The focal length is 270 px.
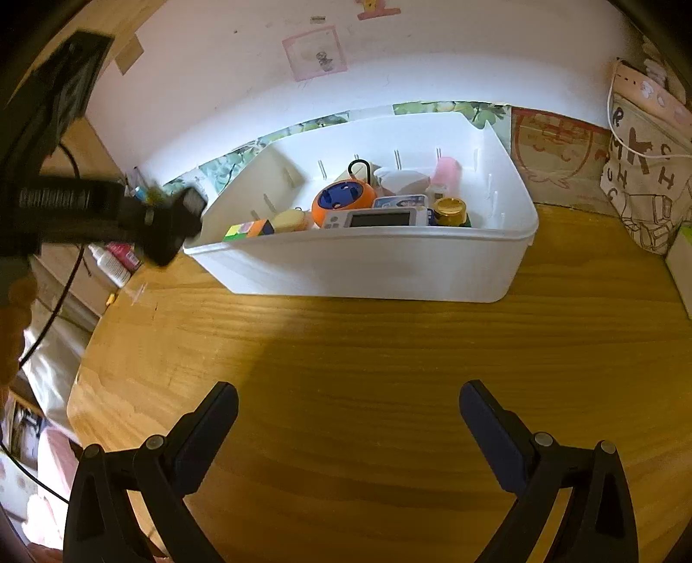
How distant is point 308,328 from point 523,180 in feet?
1.095

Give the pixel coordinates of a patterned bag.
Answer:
(644, 181)

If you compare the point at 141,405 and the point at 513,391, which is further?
the point at 141,405

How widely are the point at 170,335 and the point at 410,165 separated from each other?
40.5 centimetres

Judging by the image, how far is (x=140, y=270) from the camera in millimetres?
454

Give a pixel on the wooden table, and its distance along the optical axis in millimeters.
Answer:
[389, 367], 198 millimeters

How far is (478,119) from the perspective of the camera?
9.88 inches

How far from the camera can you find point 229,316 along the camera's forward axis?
279mm

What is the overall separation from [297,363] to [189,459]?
0.523 ft

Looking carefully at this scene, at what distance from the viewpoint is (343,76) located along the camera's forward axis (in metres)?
0.247

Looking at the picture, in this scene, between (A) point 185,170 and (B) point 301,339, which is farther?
(A) point 185,170

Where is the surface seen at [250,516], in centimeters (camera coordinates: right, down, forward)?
(-8.0, 16.6, 15.2)

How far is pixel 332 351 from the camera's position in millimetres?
220

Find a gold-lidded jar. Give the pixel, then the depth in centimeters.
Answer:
(451, 210), 21.2 centimeters

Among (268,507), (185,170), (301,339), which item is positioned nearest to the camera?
(268,507)

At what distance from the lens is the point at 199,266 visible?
1.186ft

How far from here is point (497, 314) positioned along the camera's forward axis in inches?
7.68

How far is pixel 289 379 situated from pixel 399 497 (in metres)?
0.129

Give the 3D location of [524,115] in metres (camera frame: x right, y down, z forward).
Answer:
(0.225, -0.246, 0.222)

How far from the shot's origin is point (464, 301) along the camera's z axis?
204 millimetres
